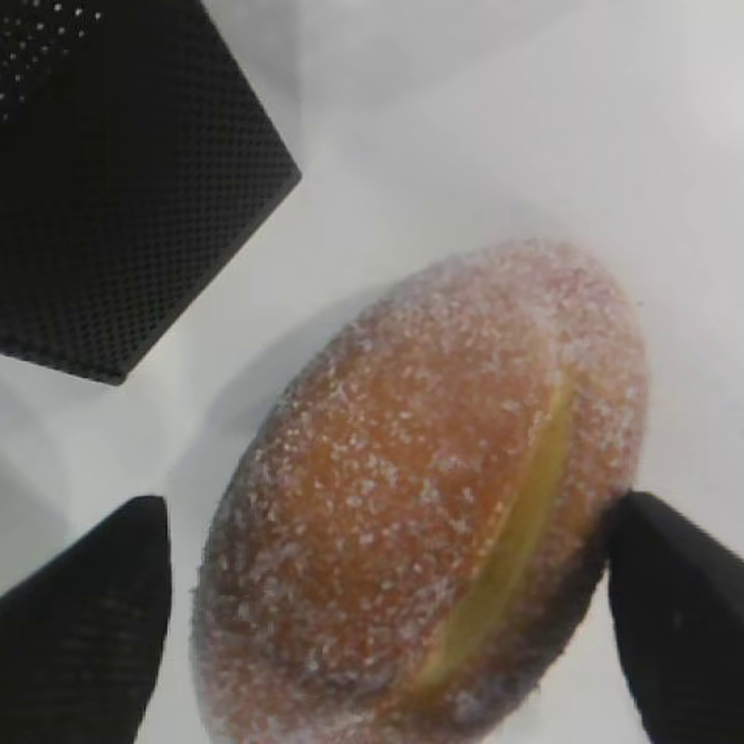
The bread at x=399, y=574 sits 1.0 cm from the gripper's fingertips.
